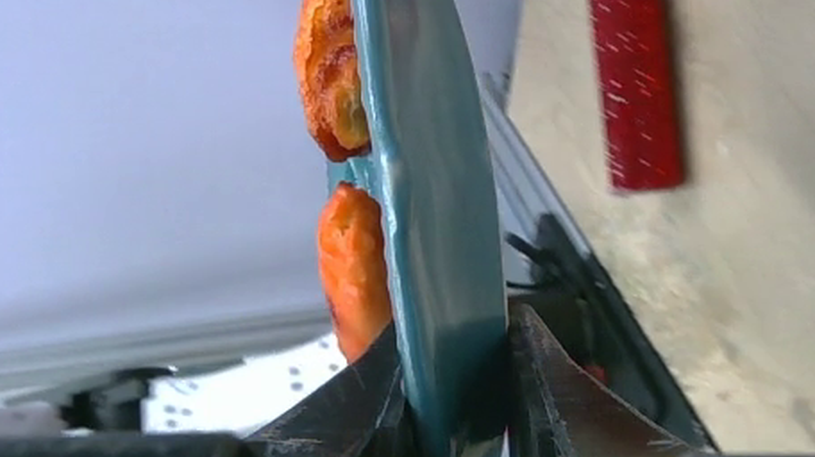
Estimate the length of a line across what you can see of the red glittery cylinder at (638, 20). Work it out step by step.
True size: about 3.9 cm
Endpoints: (594, 26), (666, 17)
Size in the image = sqrt((666 - 594)^2 + (26 - 17)^2) = 73 px
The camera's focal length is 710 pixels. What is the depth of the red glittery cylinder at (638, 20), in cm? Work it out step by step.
Depth = focal length * true size / size in the image = 710 * 3.9 / 73 = 37.9 cm
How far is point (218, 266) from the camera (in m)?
0.740
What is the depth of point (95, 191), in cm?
64.8
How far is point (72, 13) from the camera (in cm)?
54.8
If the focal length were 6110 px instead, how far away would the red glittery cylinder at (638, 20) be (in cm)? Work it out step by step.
Depth = focal length * true size / size in the image = 6110 * 3.9 / 73 = 326.4 cm
